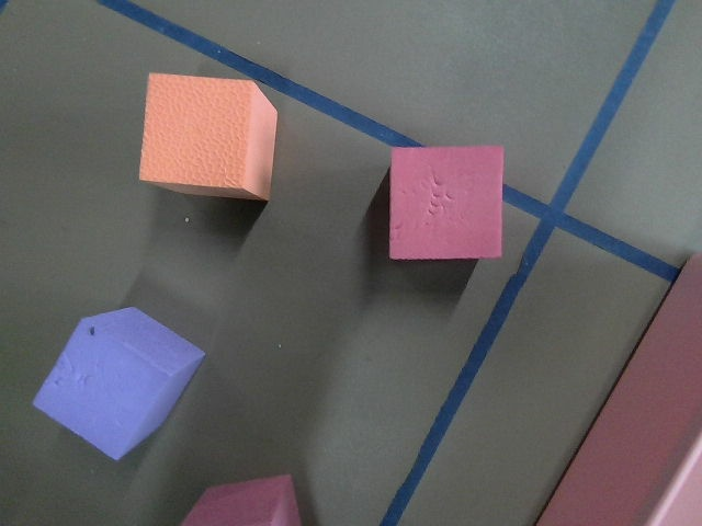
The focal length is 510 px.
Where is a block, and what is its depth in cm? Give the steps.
Location: (121, 375)
Opposite edges: (80, 435), (154, 320)
Span in the image = √((154 - 80)² + (435 - 320)²) = 137 px
Actual span ≈ 8.1 cm
Depth = focal length × actual span / span in the image = 510 × 8.1 / 137 = 30.2 cm
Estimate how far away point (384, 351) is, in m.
0.335
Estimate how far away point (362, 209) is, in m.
0.334
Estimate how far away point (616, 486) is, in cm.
26.9
